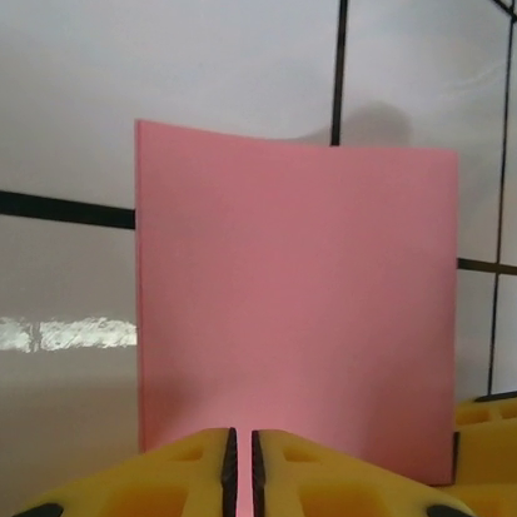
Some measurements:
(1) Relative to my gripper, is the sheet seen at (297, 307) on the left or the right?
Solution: For the sheet seen at (297, 307), it's right.
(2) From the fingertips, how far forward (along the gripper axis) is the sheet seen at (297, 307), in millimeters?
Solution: The sheet seen at (297, 307): 36 mm.
